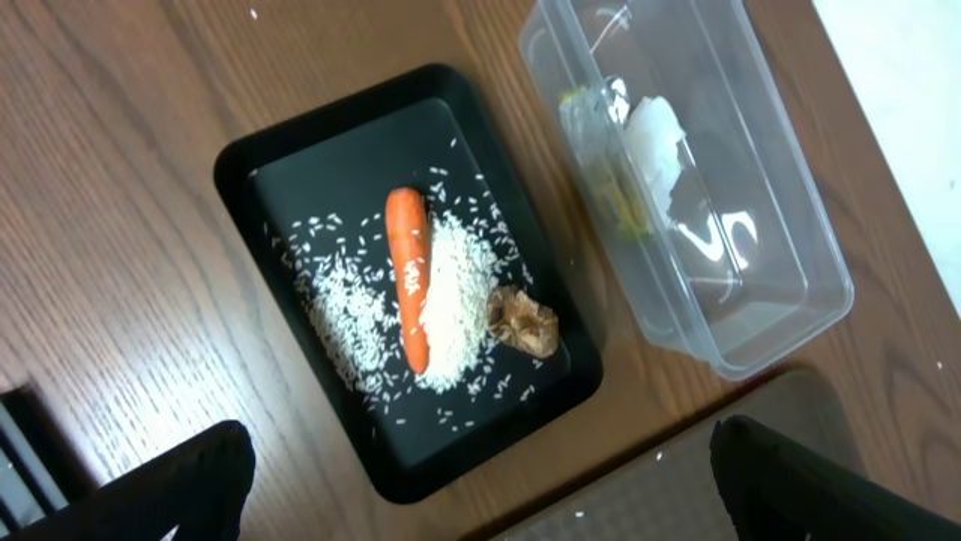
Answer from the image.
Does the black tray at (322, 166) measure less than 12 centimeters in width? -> No
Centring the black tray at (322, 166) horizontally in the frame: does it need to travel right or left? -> right
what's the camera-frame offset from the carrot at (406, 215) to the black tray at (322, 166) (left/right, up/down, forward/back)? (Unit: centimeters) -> left: 6.5; up: 3.8; forward: 1.1
